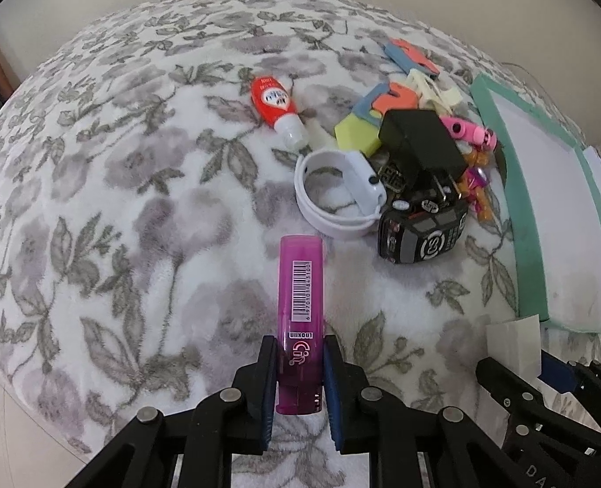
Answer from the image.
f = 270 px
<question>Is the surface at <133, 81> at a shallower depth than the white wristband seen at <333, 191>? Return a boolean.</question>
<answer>False</answer>
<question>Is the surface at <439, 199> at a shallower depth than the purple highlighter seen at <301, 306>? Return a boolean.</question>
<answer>False</answer>
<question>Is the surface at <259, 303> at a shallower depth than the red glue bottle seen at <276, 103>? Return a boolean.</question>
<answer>True</answer>
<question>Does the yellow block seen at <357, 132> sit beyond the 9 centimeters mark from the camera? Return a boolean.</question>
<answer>True</answer>
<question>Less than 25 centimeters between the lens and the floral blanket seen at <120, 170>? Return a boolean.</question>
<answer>True</answer>
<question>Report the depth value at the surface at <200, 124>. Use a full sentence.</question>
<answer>The z-distance from the camera to the surface at <200, 124> is 18.8 centimeters.</answer>
